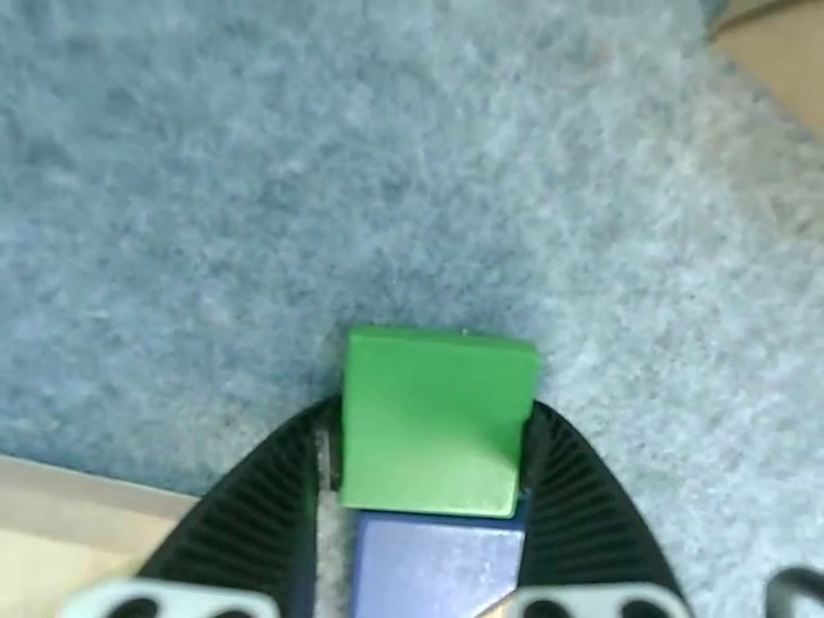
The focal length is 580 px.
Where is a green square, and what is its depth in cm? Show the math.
Location: (435, 402)
Endpoints: (430, 512), (445, 334)
Size in the image = √((445 - 430)² + (512 - 334)²) = 179 px
True size ≈ 3.5 cm
Distance = focal length × true size / size in the image = 580 × 3.5 / 179 = 11.3 cm
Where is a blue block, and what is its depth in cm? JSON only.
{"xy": [421, 565], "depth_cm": 11.9}
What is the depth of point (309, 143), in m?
0.10
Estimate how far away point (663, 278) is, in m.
0.12
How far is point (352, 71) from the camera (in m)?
0.10
